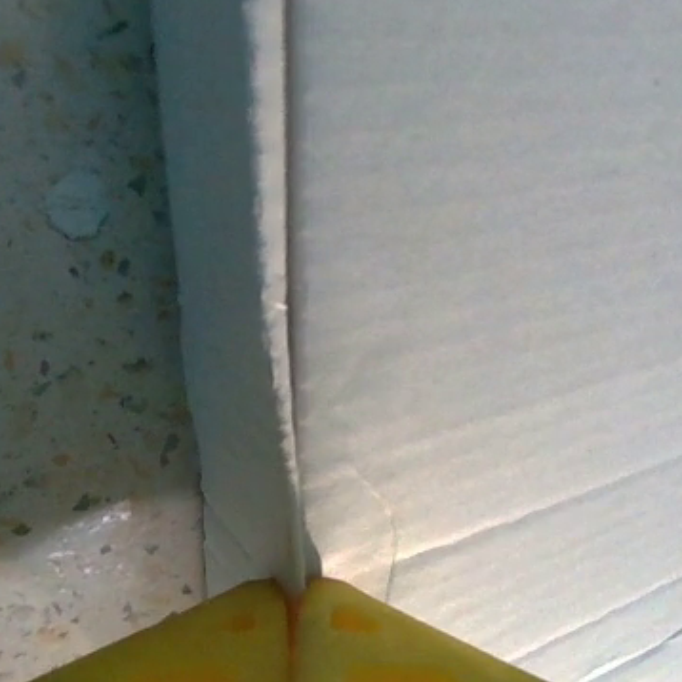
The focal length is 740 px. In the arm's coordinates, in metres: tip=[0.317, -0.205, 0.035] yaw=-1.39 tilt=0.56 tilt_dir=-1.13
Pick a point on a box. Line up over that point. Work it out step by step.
Box: at (566, 240)
Where the gripper would land: (225, 553)
Offset right in the image ≈ 0.062 m
Offset up in the image ≈ 0.040 m
Image right, in the arm's axes = (cos(yaw), sin(yaw)) = (cos(-1.39), sin(-1.39)) = (0.180, -0.984)
Image up, in the arm's axes = (-sin(yaw), cos(yaw)) = (0.984, 0.180)
Move = offset right × image right + offset up × image up = 0.062 × (0.180, -0.984) + 0.040 × (0.984, 0.180) = (0.051, -0.054) m
New position = tip + move = (0.317, -0.205) + (0.051, -0.054) = (0.368, -0.259) m
Distance to move = √(0.051² + (-0.054)²) = 0.074 m
Lined up before the move (within 0.02 m)? 0.074 ≥ 0.02, so no
